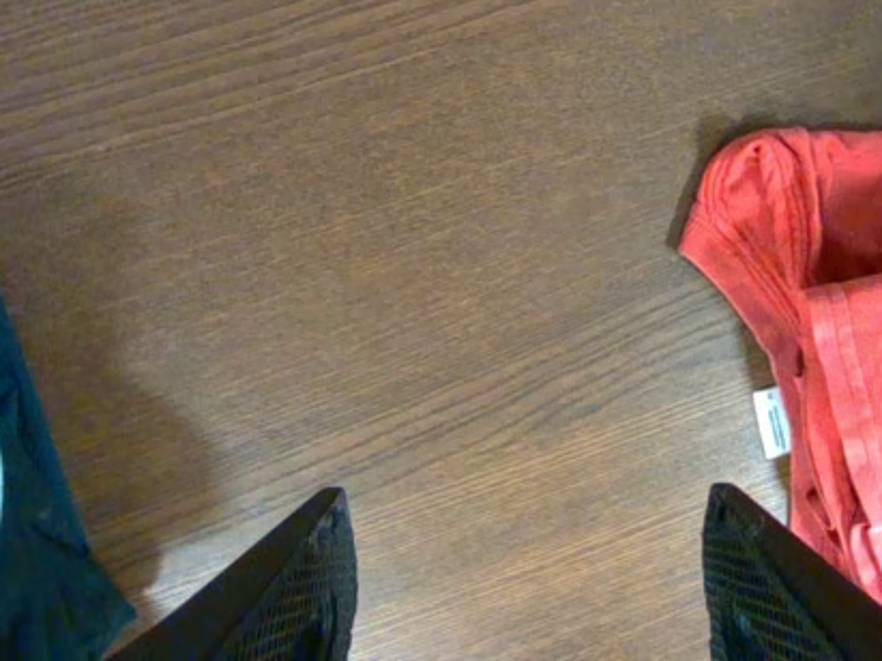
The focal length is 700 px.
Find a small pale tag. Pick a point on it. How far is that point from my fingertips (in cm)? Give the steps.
Where the fingertips would meet: pixel (528, 522), depth ≈ 9.5 cm
Small pale tag: pixel (773, 423), depth ≈ 32.1 cm
Forward = object depth - fingertip depth = 32.1 - 9.5 = 22.6 cm
Right of the fingertips ≈ 11.1 cm
Down from the fingertips ≈ 3.5 cm
Total distance = √(forward² + right² + down²) = √(22.6² + 11.1² + 3.5²) = 25.4 cm
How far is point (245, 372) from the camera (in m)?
0.291
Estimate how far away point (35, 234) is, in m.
0.274
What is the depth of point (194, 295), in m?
0.284
